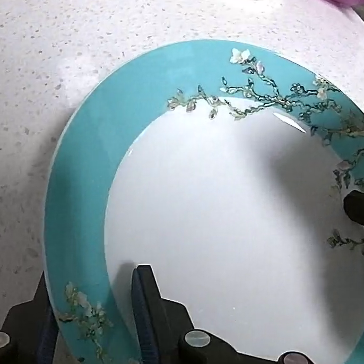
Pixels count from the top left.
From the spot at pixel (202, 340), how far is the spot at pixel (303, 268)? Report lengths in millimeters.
115 mm
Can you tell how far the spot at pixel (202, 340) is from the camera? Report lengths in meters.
0.08 m
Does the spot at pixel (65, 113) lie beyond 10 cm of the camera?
yep
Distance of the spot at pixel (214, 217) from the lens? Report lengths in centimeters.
17 cm
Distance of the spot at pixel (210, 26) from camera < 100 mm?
nope
